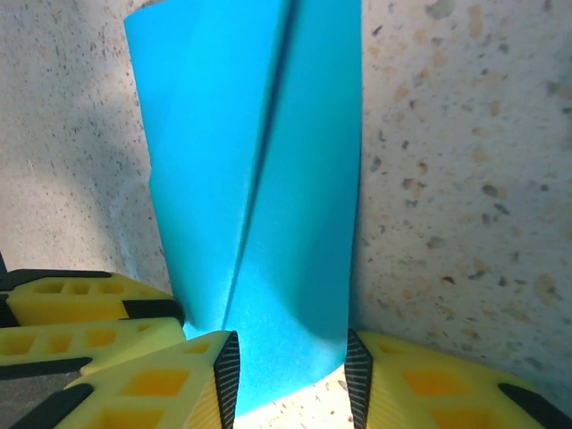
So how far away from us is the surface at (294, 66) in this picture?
0.081 m

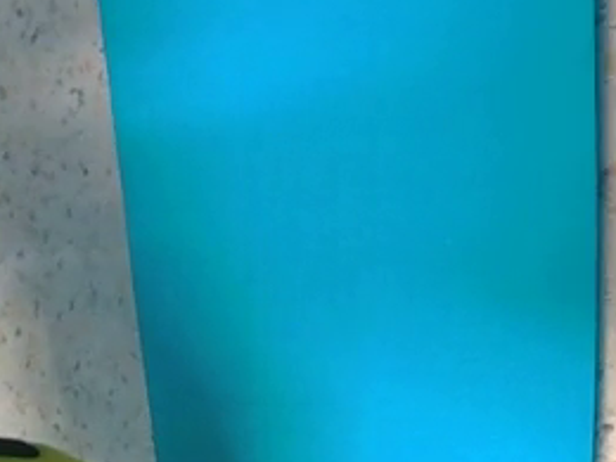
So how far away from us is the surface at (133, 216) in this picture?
0.188 m

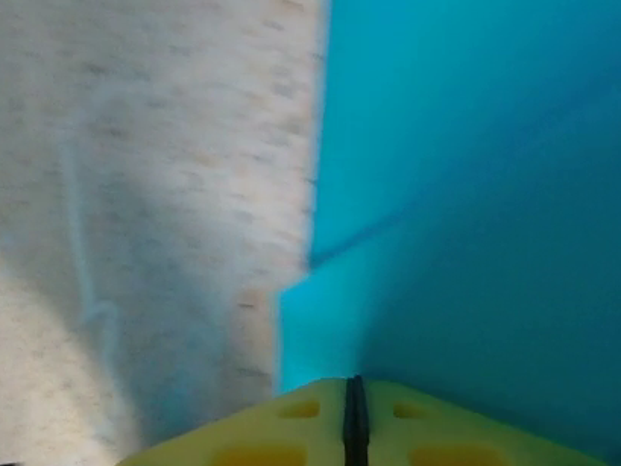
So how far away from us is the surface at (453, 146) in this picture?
0.079 m

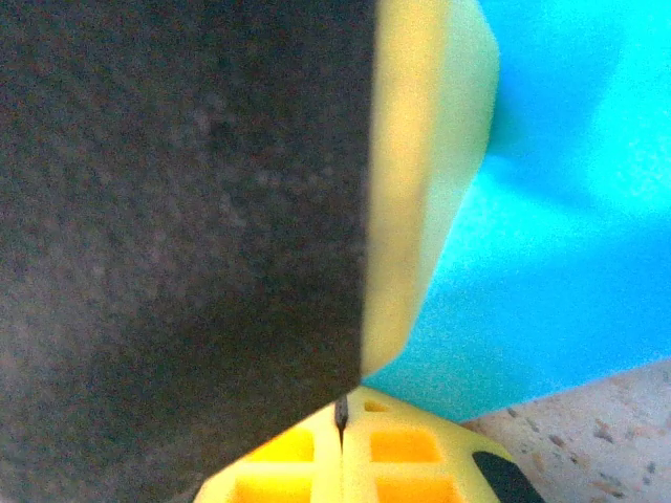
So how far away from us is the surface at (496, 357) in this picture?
0.067 m

